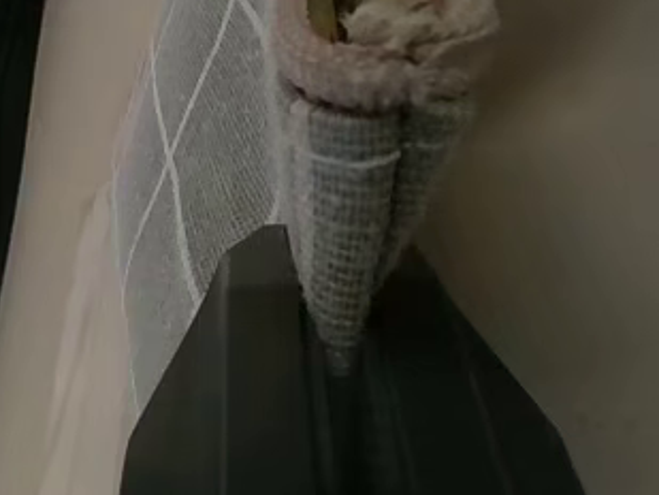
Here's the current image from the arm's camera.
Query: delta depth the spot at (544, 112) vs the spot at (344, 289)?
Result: That's about 72 mm.
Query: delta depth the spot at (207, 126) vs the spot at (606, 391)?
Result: That's about 34 mm.
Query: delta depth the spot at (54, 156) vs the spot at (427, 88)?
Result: That's about 313 mm.
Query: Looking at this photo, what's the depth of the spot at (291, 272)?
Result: The spot at (291, 272) sits about 77 mm away.
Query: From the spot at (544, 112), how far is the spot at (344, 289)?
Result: 84 mm or so.
